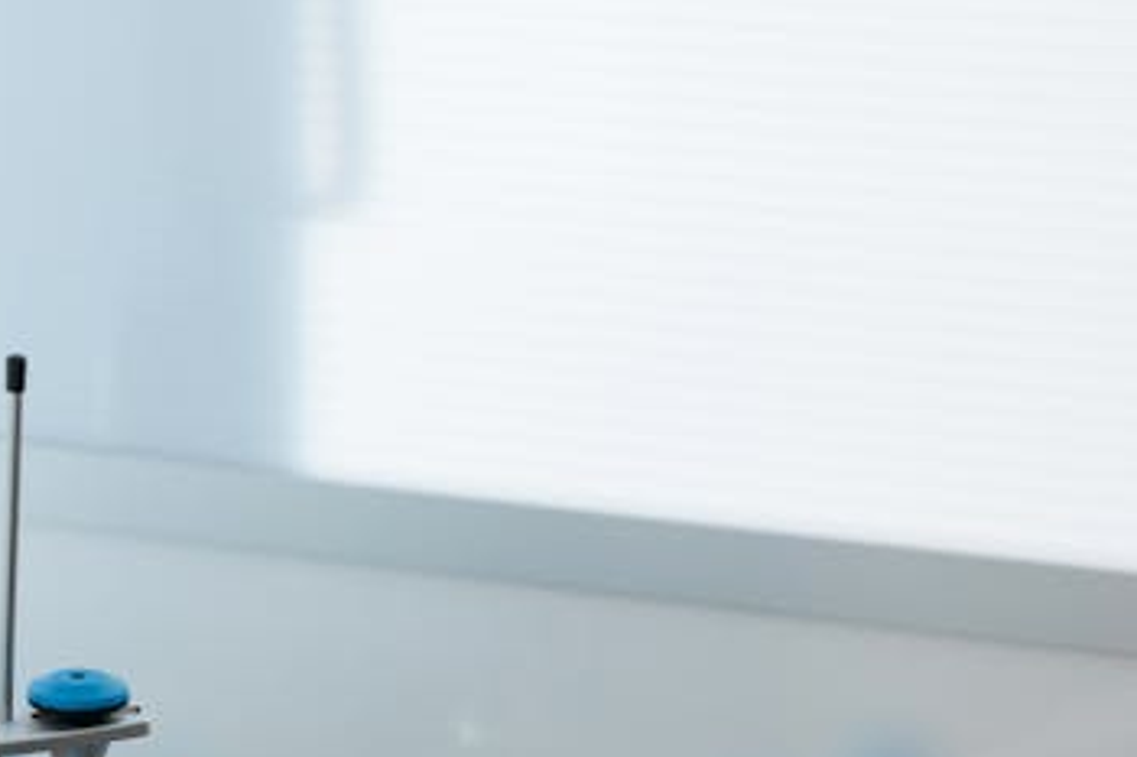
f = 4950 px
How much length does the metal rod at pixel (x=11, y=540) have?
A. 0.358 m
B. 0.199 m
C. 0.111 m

C.

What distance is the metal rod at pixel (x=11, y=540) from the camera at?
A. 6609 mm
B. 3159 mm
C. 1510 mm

C.

